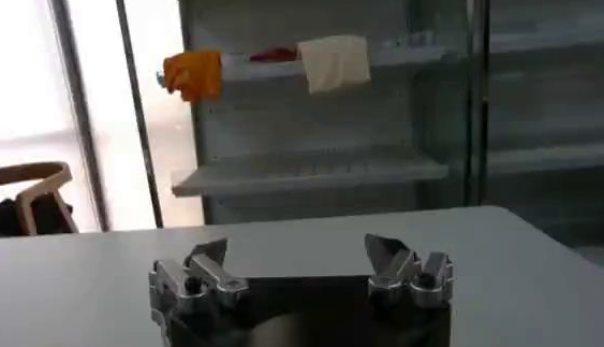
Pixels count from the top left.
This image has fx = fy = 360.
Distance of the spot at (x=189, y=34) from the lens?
146.8 cm.

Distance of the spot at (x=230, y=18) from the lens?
144.3 cm.

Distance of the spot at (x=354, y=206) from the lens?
153.0 cm.

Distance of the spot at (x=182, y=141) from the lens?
175.2 cm.

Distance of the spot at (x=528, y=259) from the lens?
43.6 cm.

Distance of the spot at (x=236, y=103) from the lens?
148.4 cm.

